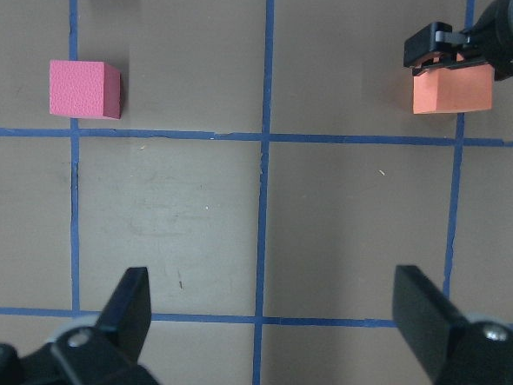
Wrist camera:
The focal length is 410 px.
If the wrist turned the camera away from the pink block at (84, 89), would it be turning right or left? right
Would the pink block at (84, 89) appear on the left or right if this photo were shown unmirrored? left
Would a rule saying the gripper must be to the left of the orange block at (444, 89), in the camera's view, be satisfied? yes
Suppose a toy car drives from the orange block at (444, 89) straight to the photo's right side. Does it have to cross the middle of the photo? no
